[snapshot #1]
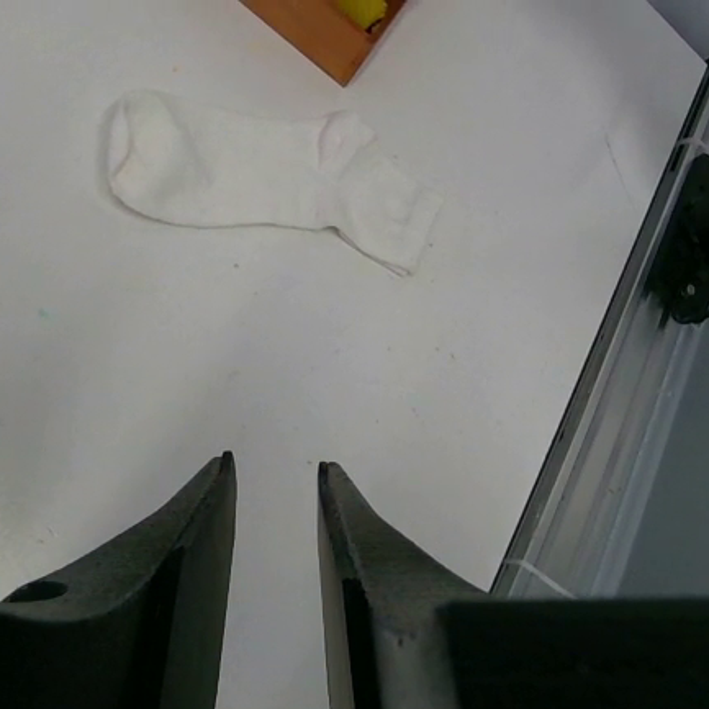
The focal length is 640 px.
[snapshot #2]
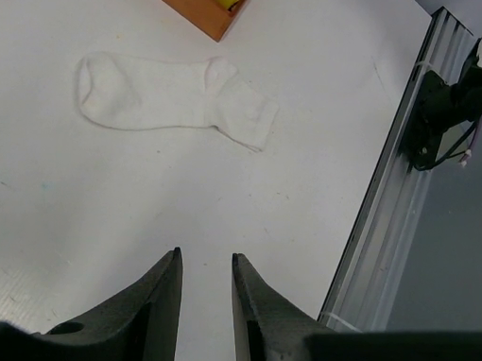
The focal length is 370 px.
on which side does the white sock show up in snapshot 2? Left.
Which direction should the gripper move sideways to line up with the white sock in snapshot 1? Left.
